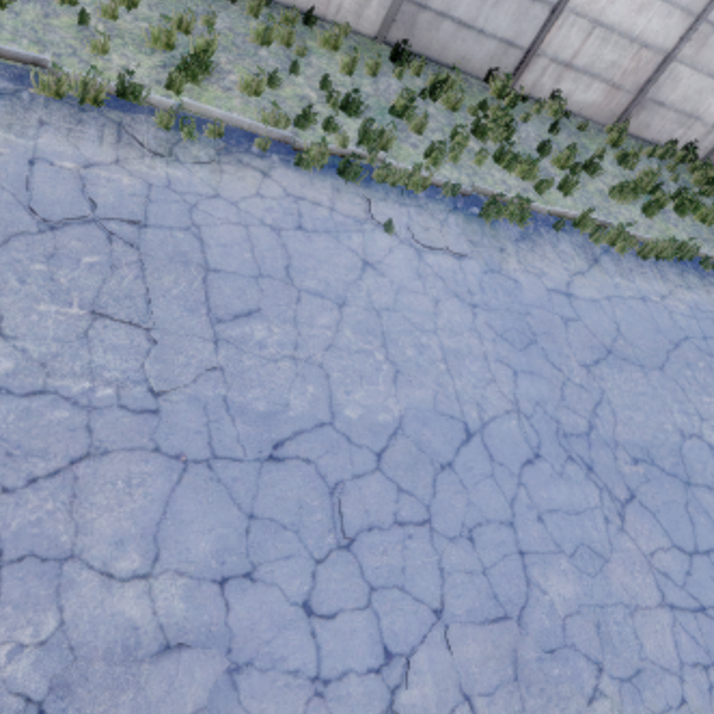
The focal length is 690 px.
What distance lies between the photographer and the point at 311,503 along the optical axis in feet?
21.9

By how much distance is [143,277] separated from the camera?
749 cm

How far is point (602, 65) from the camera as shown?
44.1 ft

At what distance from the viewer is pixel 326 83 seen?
35.7 ft

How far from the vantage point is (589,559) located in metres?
7.50

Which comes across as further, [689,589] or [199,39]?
[199,39]

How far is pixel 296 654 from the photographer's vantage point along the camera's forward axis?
19.1 ft

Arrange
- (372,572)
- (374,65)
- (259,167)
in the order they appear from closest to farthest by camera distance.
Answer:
(372,572) < (259,167) < (374,65)

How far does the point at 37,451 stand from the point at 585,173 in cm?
1086

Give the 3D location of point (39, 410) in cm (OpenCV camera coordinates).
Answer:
(-264, 44, 625)

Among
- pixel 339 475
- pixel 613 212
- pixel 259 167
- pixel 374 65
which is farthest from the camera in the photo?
pixel 613 212

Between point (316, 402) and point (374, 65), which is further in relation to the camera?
point (374, 65)

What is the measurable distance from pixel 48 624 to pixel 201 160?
5603 millimetres

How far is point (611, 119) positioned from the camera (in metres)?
14.6

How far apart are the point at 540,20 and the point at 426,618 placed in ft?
36.4

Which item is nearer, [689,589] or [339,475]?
[339,475]

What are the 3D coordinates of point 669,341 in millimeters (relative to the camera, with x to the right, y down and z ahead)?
(5128, -253, 10706)

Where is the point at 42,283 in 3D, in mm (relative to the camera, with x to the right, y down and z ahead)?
(-2947, -714, 6996)

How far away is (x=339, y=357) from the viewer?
7.86 m

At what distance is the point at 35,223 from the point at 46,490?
2.94 meters

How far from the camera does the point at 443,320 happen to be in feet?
29.2

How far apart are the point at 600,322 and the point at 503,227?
2139mm

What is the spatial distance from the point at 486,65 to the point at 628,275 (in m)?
5.17
